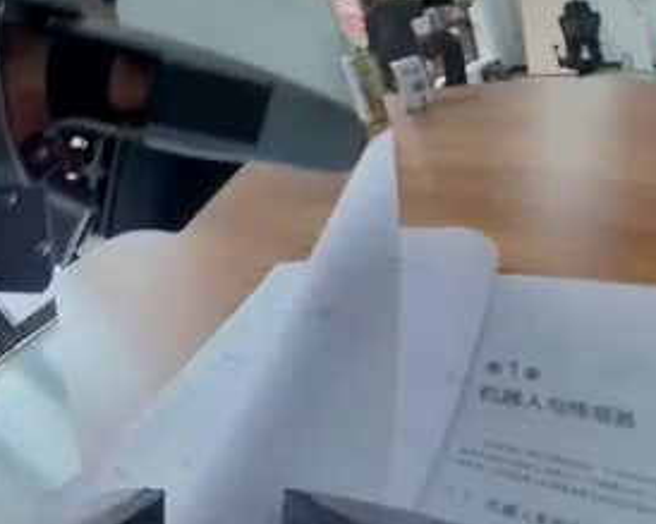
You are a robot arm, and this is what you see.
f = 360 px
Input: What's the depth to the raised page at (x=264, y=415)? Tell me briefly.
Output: Looking through the camera, the raised page at (x=264, y=415) is about 191 mm away.
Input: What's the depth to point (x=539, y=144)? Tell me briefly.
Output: Looking through the camera, point (x=539, y=144) is about 436 mm away.
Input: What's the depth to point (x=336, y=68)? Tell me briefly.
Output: Looking through the camera, point (x=336, y=68) is about 3499 mm away.
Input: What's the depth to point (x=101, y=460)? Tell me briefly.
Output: Looking through the camera, point (x=101, y=460) is about 184 mm away.
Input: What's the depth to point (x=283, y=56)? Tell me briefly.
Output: Looking through the camera, point (x=283, y=56) is about 3099 mm away.
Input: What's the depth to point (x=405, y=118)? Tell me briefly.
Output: Looking through the camera, point (x=405, y=118) is about 730 mm away.
